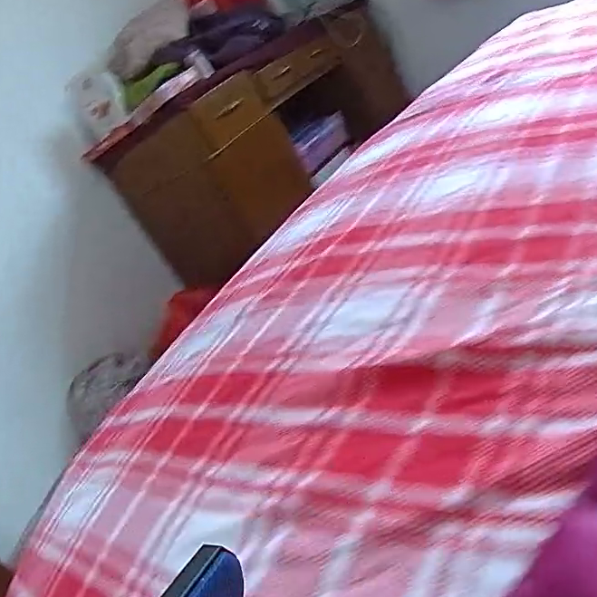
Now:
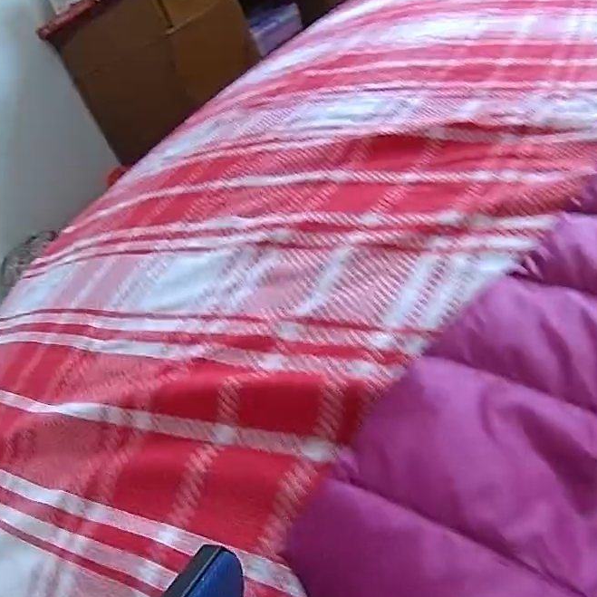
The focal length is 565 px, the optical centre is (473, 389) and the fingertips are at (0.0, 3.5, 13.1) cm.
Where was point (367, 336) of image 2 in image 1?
out of view
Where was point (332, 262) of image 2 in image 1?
[339, 549]
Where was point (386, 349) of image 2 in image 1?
out of view
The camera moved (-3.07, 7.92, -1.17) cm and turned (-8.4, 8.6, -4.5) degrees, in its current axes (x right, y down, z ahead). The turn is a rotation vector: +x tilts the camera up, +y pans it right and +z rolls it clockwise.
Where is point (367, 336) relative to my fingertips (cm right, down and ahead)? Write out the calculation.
In image 1: out of view, so can't triangulate
Estimated depth ~ 18.9 cm
Right of the camera = (x - centre x) * depth / focal length = (367 - 473) * 18.9 / 565 = -3.5 cm
Down from the camera = (y - centre y) * depth / focal length = (336 - 389) * 18.9 / 565 = -1.8 cm
Offset = (right, down, depth) - fingertips = (-3.5, -1.8, 18.9) - (0.0, 3.5, 13.1) = (-3.5, -5.3, 5.8) cm
Between the fingers? no
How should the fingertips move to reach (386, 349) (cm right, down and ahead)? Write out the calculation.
In image 1: out of view, so can't triangulate
Estimated depth ~ 18.3 cm
Right of the camera = (x - centre x) * depth / focal length = (386 - 473) * 18.3 / 565 = -2.8 cm
Down from the camera = (y - centre y) * depth / focal length = (349 - 389) * 18.3 / 565 = -1.3 cm
Offset = (right, down, depth) - fingertips = (-2.8, -1.3, 18.3) - (0.0, 3.5, 13.1) = (-2.8, -4.8, 5.2) cm
Between the fingers? no
